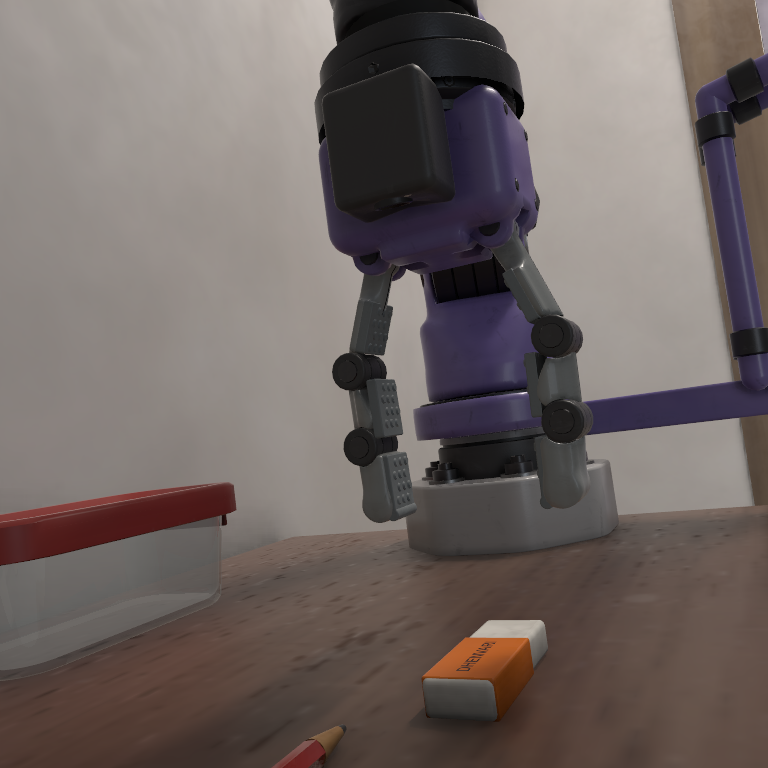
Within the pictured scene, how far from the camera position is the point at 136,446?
54.9 cm

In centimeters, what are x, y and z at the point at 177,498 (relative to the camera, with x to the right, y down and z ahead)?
(-10.8, 6.0, 38.1)

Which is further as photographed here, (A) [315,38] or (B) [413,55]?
(A) [315,38]

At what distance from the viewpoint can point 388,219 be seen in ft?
0.748

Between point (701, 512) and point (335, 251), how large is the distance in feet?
1.726

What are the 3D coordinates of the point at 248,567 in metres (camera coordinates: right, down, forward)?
(-0.100, 0.135, 0.536)

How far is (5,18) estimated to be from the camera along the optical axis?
50.0cm

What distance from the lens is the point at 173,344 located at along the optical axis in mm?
602

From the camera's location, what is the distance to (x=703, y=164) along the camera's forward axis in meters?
0.518

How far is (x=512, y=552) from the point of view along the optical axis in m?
0.452

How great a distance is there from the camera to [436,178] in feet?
0.664

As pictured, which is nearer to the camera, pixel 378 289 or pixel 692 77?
pixel 378 289

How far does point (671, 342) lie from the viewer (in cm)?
142.1

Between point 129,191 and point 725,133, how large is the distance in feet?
1.437

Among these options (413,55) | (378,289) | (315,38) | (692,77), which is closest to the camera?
(413,55)

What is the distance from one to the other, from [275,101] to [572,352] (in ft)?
2.237

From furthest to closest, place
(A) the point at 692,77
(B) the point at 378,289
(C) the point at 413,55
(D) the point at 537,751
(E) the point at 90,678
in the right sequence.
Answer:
(A) the point at 692,77, (E) the point at 90,678, (B) the point at 378,289, (C) the point at 413,55, (D) the point at 537,751

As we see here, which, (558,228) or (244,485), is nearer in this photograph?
(244,485)

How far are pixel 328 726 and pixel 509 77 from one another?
0.205m

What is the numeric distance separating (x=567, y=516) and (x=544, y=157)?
1232 millimetres

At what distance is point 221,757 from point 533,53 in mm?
1607

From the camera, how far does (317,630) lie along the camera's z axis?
0.328 metres

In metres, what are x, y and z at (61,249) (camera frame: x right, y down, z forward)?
(-0.228, -0.095, 0.513)
